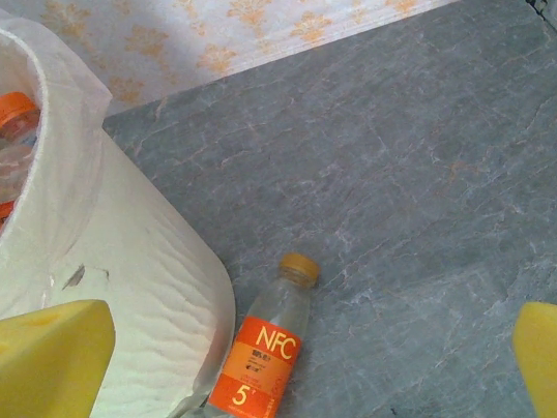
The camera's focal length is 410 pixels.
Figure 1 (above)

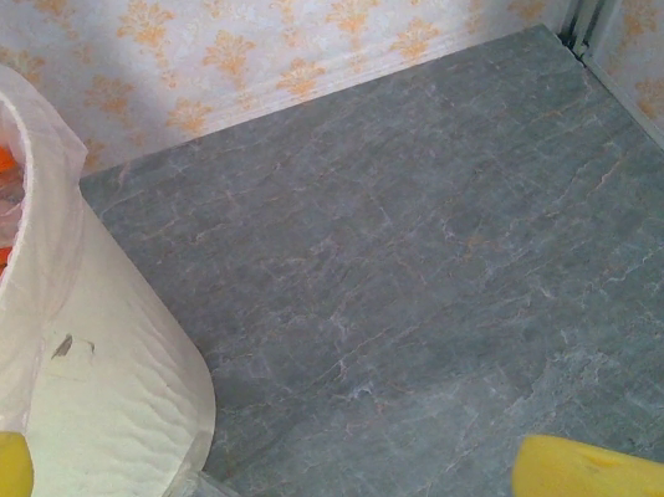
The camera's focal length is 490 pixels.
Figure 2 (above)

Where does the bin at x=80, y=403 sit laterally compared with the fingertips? left by 91 millimeters
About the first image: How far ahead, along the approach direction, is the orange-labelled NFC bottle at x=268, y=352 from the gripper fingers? ~173 millimeters
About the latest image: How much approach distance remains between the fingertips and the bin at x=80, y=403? ~111 millimeters
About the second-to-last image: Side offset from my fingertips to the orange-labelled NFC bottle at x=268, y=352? left by 38 millimeters
